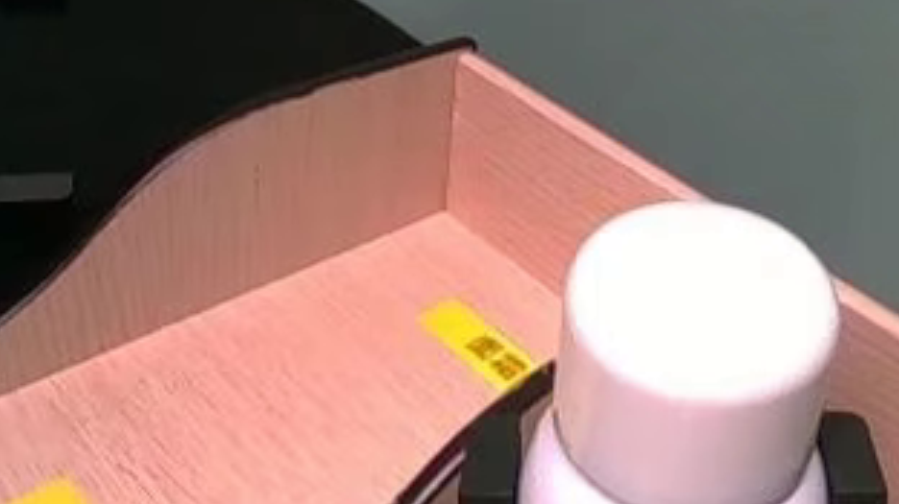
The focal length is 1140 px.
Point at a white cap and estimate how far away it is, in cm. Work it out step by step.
Location: (701, 312)
Edges: (562, 335), (822, 387)
Span in pixels = √((822 − 562)² + (387 − 335)²) = 265 px
Physical span ≈ 3.1 cm
Distance = focal length × physical span / span in pixels = 1140 × 3.1 / 265 = 13.3 cm
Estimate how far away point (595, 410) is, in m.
0.13
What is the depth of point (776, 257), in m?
0.14
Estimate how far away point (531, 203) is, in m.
0.31
